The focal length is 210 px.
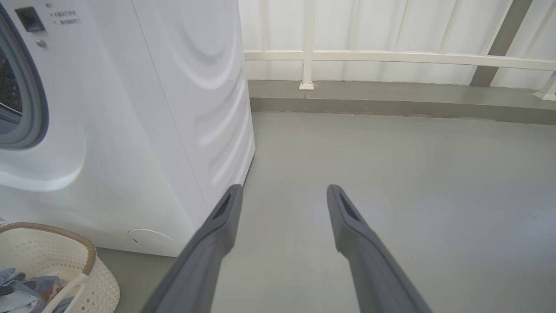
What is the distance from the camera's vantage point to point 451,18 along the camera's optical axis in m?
0.797

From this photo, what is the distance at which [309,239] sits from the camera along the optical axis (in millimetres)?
498

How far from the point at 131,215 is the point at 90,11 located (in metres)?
0.306

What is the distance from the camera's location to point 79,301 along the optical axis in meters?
0.303

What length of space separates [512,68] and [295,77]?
95.9cm

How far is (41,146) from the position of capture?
0.309m

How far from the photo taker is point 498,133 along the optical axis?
0.796m

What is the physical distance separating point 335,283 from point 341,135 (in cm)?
54.8

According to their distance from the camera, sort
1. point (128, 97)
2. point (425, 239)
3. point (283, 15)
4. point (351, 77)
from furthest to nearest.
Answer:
point (351, 77)
point (283, 15)
point (425, 239)
point (128, 97)

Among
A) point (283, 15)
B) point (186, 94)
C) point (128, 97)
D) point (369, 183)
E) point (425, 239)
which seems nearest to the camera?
point (128, 97)

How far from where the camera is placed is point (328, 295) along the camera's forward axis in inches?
15.87

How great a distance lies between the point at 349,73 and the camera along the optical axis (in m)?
1.112

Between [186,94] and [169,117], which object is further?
[186,94]

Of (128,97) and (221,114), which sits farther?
(221,114)

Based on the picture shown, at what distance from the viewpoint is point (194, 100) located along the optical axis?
12.99 inches

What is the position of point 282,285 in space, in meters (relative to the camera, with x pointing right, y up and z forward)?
(0.010, -0.258, 0.420)

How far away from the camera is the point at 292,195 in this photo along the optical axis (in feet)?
1.991

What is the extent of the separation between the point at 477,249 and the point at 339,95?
751 millimetres

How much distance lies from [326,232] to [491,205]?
1.475 ft

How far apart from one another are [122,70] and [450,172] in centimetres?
82.5

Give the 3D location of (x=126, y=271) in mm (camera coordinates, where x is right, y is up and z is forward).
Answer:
(-322, -251, 447)

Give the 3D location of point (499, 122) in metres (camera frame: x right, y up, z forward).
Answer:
(0.933, 0.134, 0.863)
